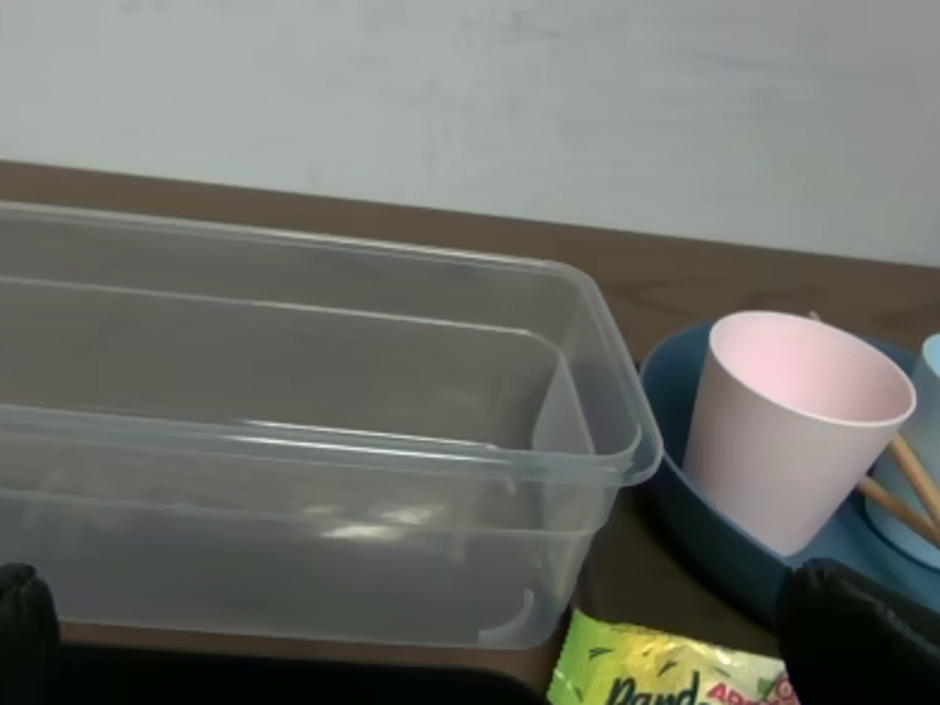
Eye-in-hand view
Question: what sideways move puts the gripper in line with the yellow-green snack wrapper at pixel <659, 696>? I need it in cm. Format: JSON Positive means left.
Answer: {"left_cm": -7.7}

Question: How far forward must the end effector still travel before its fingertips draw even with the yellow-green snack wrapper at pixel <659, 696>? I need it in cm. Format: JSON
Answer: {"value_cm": 9.4}

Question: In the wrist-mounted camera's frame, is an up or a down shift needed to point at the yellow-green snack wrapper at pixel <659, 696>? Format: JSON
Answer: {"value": "down"}

